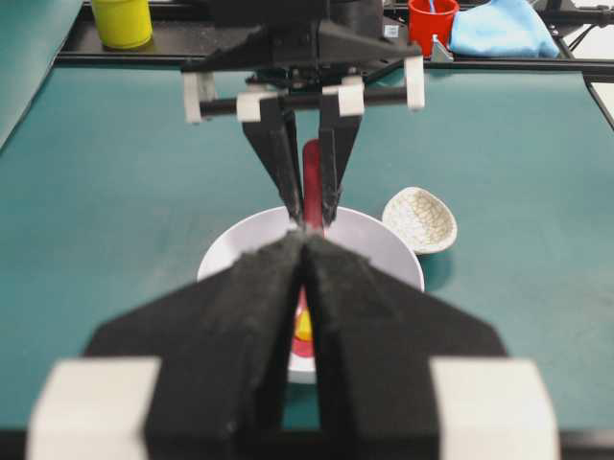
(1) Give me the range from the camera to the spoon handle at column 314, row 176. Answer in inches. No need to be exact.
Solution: 13
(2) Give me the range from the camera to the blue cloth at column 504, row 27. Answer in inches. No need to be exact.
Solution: 29
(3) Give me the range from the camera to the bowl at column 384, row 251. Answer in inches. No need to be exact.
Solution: 17
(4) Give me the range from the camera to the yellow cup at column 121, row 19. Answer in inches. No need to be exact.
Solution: 29
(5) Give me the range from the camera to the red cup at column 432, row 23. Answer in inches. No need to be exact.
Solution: 29
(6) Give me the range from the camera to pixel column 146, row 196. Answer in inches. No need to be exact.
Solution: 21
